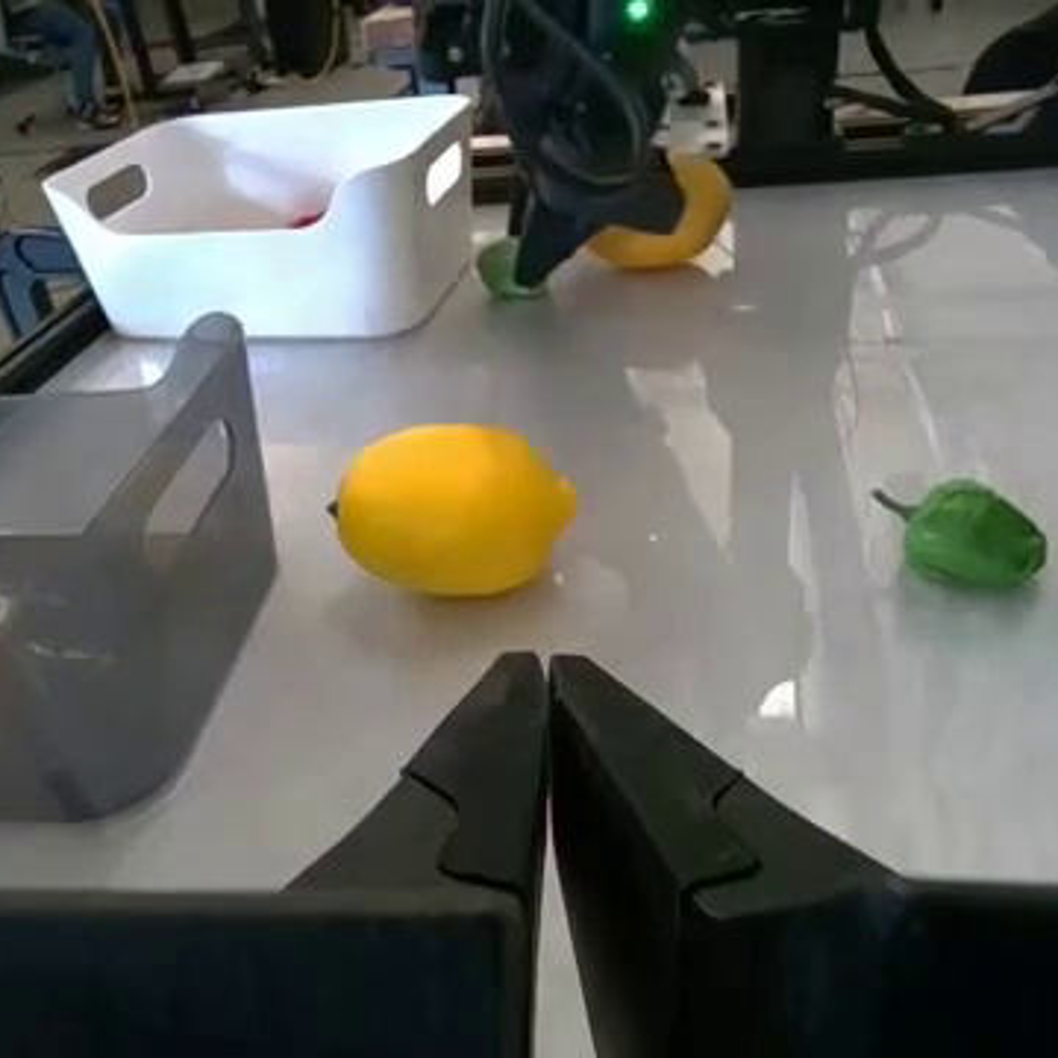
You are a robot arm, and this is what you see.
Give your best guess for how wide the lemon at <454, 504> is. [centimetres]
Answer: ~4.9 centimetres
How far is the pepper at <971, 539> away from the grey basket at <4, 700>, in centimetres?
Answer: ~24.6 centimetres
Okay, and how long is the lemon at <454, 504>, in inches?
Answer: ~2.8 inches
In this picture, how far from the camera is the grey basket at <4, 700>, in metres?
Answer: ~0.213 metres
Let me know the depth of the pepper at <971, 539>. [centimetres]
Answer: ~25.5 centimetres
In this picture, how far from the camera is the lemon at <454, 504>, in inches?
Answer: ~10.4 inches
